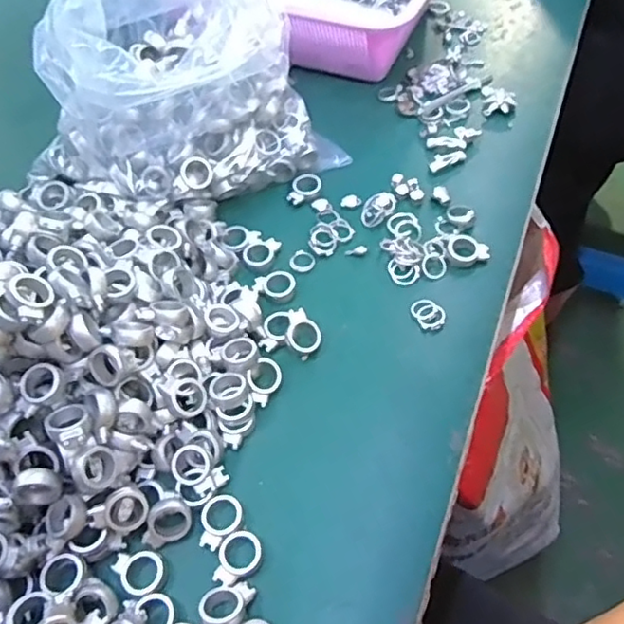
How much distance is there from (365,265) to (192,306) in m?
0.149

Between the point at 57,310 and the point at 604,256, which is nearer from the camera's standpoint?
the point at 57,310

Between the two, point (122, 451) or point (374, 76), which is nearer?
point (122, 451)

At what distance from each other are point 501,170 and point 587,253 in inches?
26.43

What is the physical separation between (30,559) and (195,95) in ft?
1.238

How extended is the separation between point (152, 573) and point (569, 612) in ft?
2.753

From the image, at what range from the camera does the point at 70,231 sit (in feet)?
1.481

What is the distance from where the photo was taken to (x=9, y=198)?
46.6 centimetres

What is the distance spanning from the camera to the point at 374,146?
580mm

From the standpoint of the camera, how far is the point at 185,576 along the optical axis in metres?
0.372

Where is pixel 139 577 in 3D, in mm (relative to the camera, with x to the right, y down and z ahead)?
(-106, 165, 369)

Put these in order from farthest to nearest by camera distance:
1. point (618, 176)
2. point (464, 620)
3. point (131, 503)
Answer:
point (618, 176), point (464, 620), point (131, 503)

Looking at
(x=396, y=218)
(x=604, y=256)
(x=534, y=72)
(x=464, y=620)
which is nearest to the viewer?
(x=464, y=620)

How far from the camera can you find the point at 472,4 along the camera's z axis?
2.281 ft

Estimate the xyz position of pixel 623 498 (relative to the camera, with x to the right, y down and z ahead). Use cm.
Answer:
(56.3, 33.7, 103.8)

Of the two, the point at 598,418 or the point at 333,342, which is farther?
the point at 598,418

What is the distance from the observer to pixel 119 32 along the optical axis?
53.4 cm

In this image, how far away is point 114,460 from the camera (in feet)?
1.231

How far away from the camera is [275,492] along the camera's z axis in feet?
1.300

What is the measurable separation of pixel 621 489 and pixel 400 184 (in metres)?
0.830

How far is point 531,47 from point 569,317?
700 mm

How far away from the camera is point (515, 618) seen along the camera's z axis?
46.0 centimetres

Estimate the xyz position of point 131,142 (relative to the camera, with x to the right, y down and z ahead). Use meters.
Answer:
(-0.154, -0.144, 0.532)
